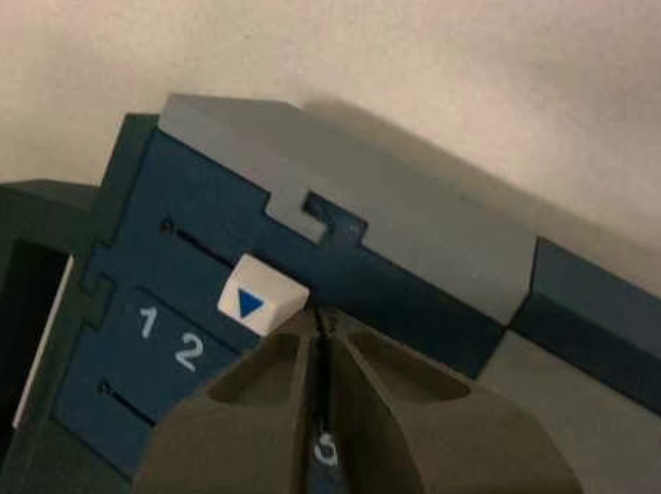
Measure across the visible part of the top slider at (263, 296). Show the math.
Real span ~ 1.5 cm
Endpoints: (245, 326), (279, 271)
Apparent span = sqrt((279 - 245)**2 + (326 - 271)**2) = 65 px
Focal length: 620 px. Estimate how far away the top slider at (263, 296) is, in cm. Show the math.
Depth = focal length * real span / apparent span = 620 * 1.5 / 65 = 14.3 cm
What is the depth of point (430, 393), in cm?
9.2
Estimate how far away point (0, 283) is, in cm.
19.3
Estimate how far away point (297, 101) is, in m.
0.24
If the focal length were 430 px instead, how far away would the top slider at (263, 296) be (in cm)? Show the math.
Depth = focal length * real span / apparent span = 430 * 1.5 / 65 = 9.9 cm
